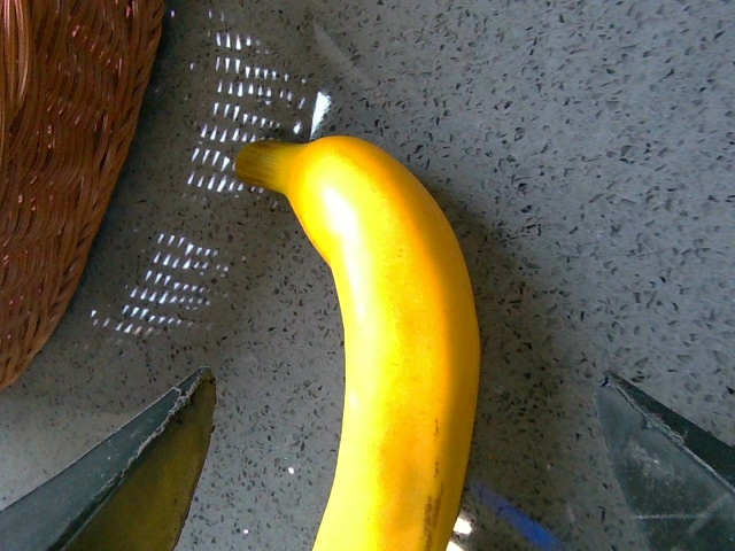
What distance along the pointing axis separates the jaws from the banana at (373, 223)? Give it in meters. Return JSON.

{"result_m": 0.037}

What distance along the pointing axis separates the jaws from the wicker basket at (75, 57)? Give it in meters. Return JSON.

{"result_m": 0.083}

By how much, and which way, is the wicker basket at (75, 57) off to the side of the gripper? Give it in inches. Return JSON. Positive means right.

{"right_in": -4.0}

